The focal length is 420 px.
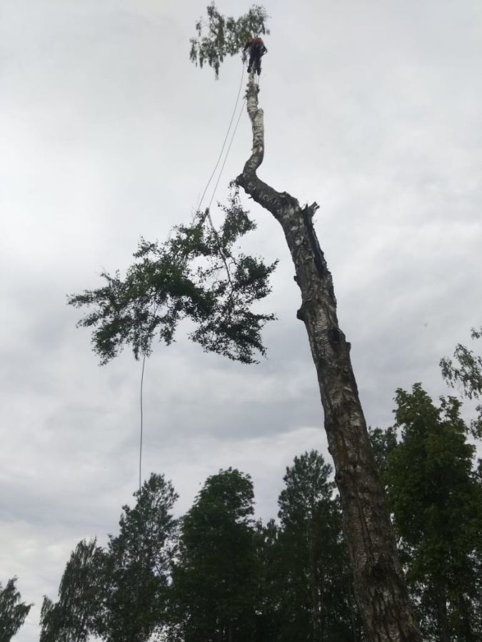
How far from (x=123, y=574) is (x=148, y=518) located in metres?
4.47

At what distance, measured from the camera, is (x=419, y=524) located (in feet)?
58.9

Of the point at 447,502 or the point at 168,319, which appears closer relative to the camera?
the point at 168,319

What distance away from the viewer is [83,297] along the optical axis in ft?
38.0

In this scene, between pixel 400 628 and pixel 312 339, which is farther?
pixel 312 339

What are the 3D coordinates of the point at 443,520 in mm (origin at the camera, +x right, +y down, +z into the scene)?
(8259, 8156, 17203)

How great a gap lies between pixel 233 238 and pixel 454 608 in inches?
720

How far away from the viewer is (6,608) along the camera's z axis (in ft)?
162

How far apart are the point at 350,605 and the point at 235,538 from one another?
10.2 metres

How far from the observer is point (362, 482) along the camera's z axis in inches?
160

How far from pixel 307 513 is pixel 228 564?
8850 millimetres

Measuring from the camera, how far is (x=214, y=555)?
25.6 metres

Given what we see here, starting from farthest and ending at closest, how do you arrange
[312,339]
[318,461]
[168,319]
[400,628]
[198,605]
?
1. [318,461]
2. [198,605]
3. [168,319]
4. [312,339]
5. [400,628]

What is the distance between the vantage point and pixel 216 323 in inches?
475

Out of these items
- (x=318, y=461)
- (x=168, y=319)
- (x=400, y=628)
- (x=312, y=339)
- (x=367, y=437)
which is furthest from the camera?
(x=318, y=461)

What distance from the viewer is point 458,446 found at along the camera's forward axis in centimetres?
1822

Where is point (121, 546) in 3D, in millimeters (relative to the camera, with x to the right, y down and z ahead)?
(-10081, 18932, 35375)

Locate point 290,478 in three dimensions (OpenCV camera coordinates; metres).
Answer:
(4.12, 12.97, 34.69)

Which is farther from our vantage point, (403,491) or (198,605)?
(198,605)

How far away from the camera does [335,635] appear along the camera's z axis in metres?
26.6

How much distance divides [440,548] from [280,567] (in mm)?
17075

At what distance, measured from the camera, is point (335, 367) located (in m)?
4.98

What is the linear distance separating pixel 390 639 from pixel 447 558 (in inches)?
657
